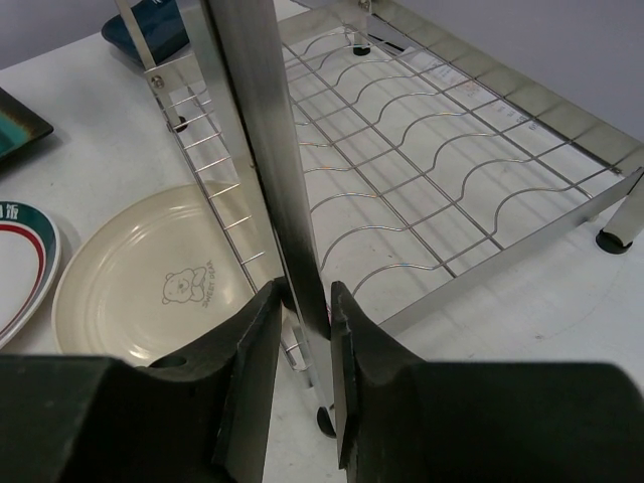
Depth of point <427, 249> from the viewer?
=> 331 millimeters
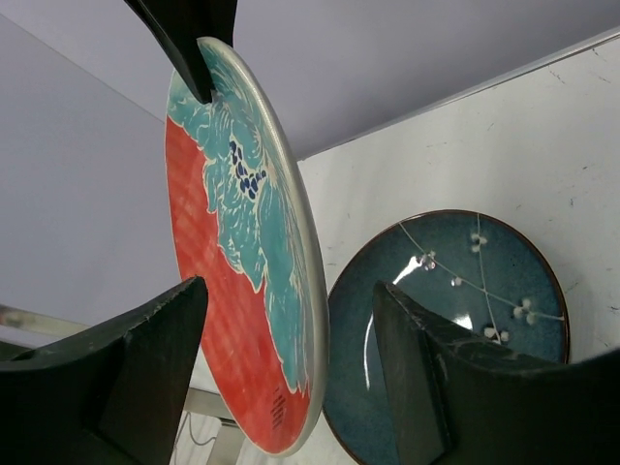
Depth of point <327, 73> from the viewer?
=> 508 millimeters
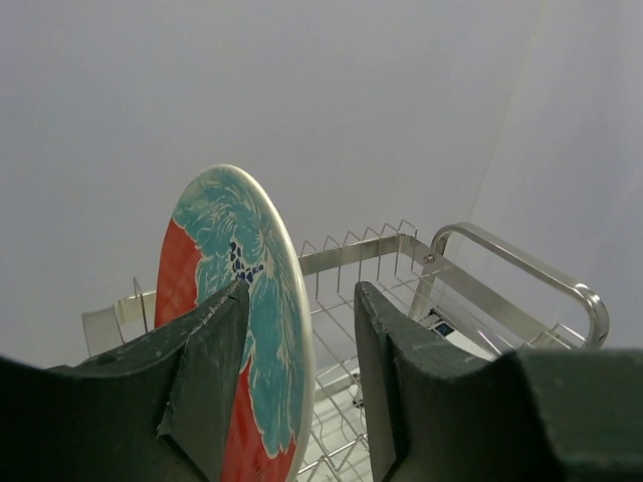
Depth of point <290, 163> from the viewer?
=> 519 millimeters
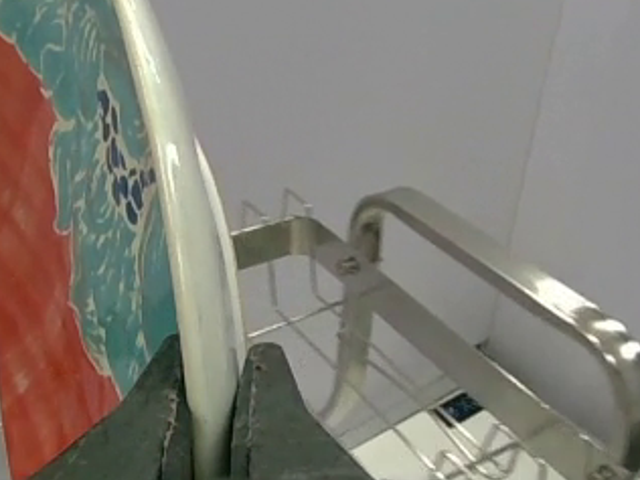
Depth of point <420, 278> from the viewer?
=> 851 millimeters
